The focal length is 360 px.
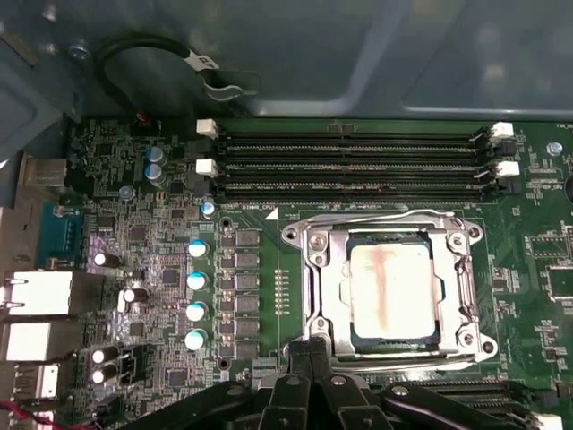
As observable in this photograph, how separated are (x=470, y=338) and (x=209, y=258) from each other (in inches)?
5.07

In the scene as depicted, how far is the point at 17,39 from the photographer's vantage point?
10.6cm

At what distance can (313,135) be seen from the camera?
18.6 cm

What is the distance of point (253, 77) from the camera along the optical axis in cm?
16.2

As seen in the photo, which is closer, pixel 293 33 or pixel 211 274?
pixel 293 33

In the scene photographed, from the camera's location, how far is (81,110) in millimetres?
144

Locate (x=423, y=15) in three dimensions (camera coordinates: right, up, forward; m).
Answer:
(0.048, 0.071, 0.123)

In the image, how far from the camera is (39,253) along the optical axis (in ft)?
0.516

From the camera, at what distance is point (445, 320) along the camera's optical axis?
0.542 feet

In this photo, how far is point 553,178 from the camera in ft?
0.624

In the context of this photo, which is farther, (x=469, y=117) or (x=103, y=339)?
(x=469, y=117)

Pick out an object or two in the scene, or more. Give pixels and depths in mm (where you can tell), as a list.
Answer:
- green motherboard (134, 269): 169 mm
- wire lever (419, 213)
- cpu cover (324, 278): 168 mm

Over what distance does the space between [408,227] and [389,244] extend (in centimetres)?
1.4

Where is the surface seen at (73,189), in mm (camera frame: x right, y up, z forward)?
(-95, 13, 158)

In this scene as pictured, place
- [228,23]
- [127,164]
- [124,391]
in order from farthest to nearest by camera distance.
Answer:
[127,164] → [124,391] → [228,23]

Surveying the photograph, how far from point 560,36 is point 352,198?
103 millimetres

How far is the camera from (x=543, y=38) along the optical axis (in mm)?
135

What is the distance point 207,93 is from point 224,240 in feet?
0.232
